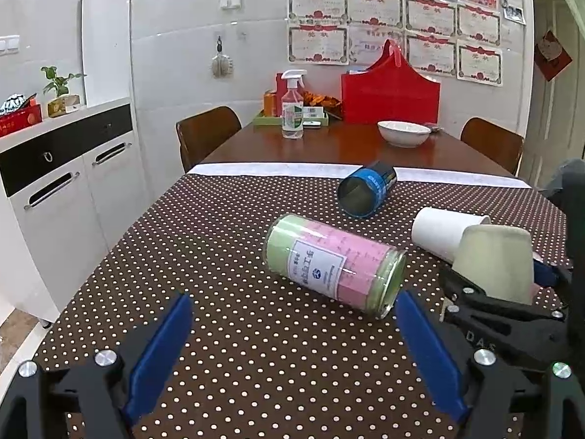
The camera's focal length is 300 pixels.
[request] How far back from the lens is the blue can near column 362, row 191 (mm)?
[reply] 437 mm
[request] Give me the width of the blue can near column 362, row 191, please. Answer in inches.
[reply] 2.5 in
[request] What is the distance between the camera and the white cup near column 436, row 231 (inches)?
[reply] 13.2 in
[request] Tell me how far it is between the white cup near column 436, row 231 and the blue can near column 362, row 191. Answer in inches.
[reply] 5.3 in
